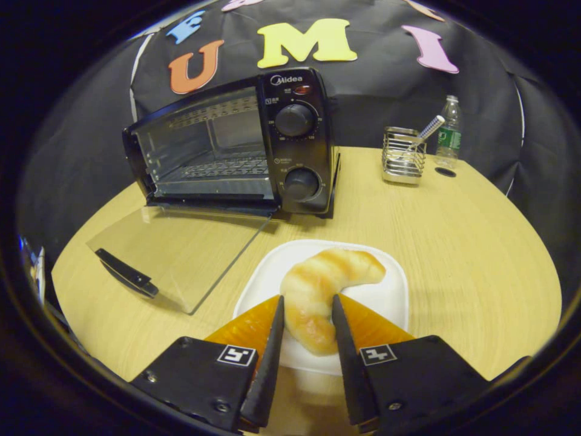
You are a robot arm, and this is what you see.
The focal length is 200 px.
Quick one: the point at column 285, row 297 nearer the lens than the point at column 297, row 160? -> yes
Which of these is closer to the viewer: the point at column 434, row 306 or the point at column 408, row 284? -> point at column 434, row 306
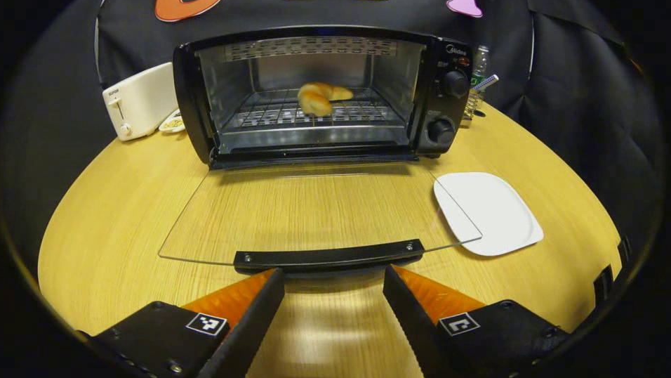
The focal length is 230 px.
Quick one: the point at column 401, row 119 nearer the lens than the point at column 415, row 319? -> no
Which of these is closer to the viewer: the point at column 278, row 100 or the point at column 377, row 265? -> point at column 377, row 265
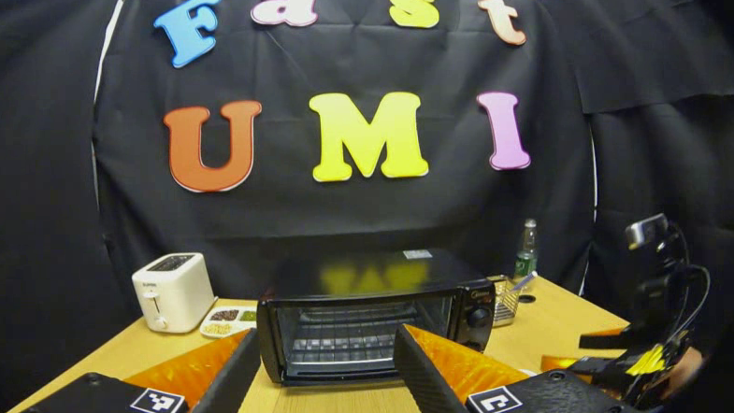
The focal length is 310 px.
Quick one: the point at column 171, row 391 nearer the lens than the point at column 115, row 242? -> yes
